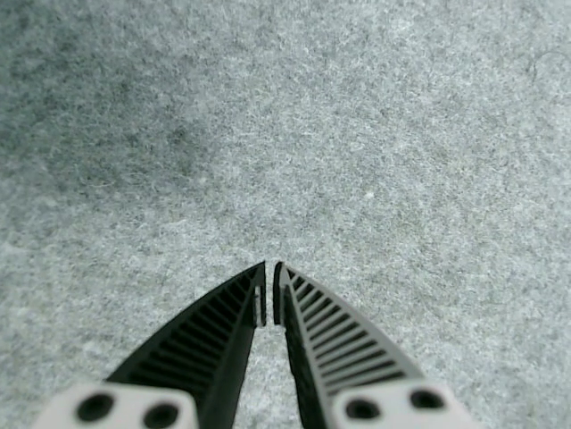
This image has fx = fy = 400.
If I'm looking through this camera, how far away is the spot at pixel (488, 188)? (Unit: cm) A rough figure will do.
Approximately 19 cm
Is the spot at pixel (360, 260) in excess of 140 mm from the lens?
Yes
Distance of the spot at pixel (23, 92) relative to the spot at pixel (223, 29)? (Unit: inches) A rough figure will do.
Approximately 3 in
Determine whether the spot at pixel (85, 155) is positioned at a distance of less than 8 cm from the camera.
No
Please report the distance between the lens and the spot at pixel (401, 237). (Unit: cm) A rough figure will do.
Approximately 18 cm
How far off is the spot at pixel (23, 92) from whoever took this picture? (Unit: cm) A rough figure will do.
Approximately 14 cm
